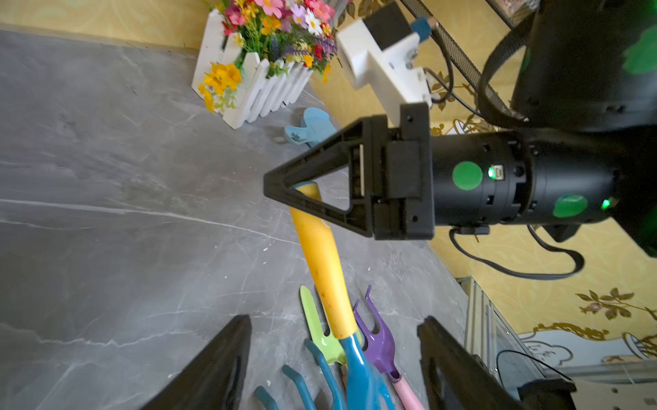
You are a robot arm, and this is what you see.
Prompt: Project the fingertip-to-pink handle vector onto the approach axis: how long is it? Measure in cm. Format: JSON
Response: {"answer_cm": 10}

Prompt: In the left-right direction, how far is the white fence planter from the fingers? Measure in cm. Format: JSON Use signs: + is right.
Response: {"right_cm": -11}

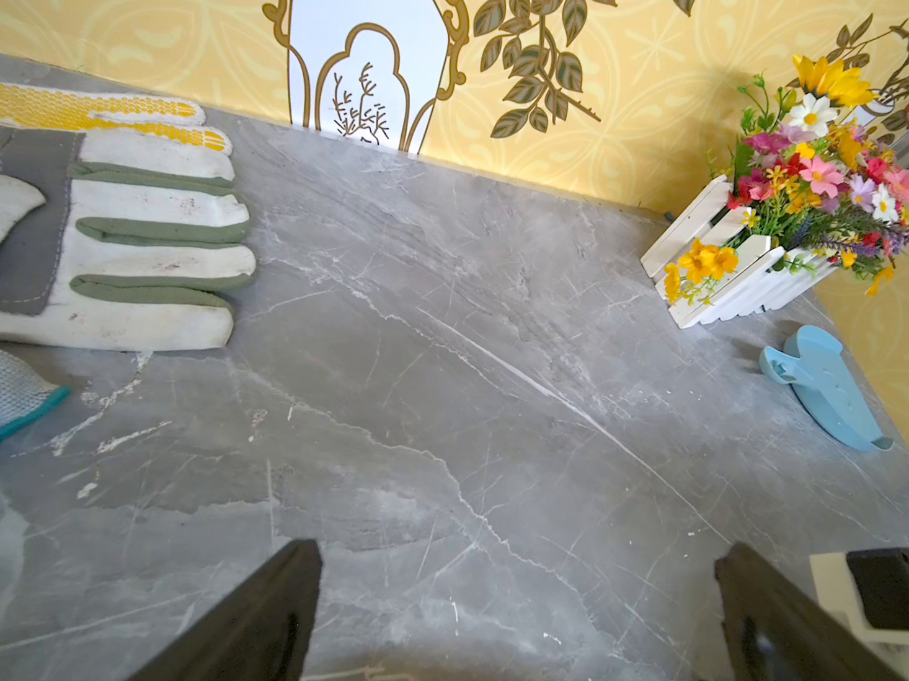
Prompt: Project the fingertip-to-white fence planter vector onto the approach axis: how long is it? Measure in cm. Format: JSON
Response: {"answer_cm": 33}

Prompt: In the left-right direction, how far is the white fence planter from the fingers? Measure in cm. Format: JSON Positive means right.
Response: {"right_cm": 23}

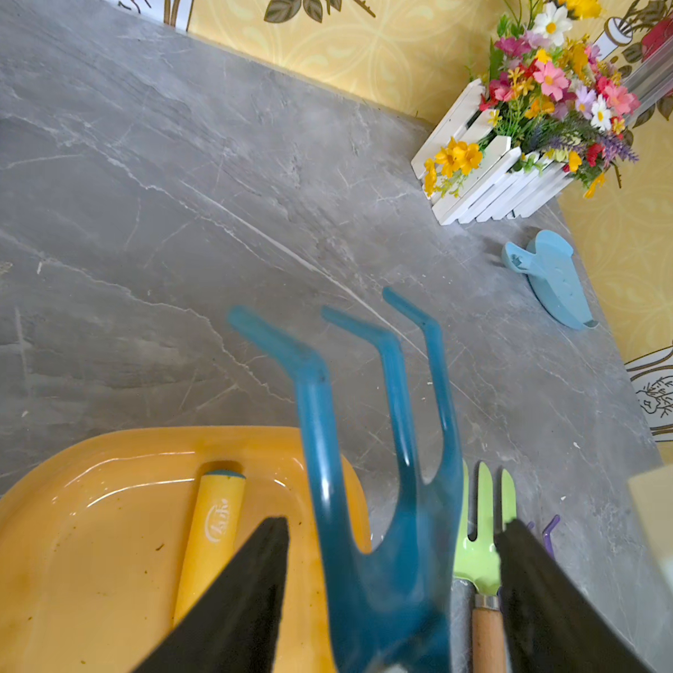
Prompt: Project the fingertip-to-lime-green painted fork vector onto the approach axis: how long is it? Measure in cm. Format: JSON
Response: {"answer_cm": 13}

Prompt: In the left-right direction, how far is the lime-green painted fork from the fingers? Measure in cm. Format: JSON Count right as positive.
Response: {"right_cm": 7}

